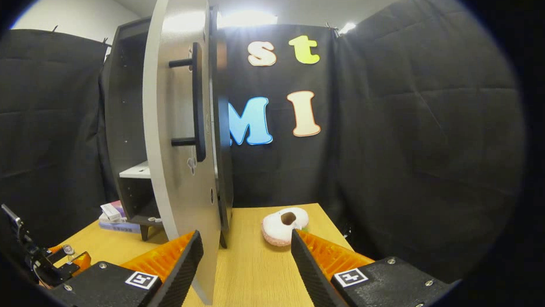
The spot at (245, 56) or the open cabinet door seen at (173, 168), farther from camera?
The spot at (245, 56) is the farther one.
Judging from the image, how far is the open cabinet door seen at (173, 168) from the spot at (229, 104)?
90.5 centimetres or so.
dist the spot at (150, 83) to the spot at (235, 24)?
Just about 127.4 centimetres.
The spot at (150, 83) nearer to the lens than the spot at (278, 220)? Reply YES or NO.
YES
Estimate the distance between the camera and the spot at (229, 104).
I'd estimate 100.6 centimetres.
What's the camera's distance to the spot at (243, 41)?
About 99.8 centimetres.
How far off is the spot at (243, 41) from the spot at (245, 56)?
I'd say 14.3 centimetres.
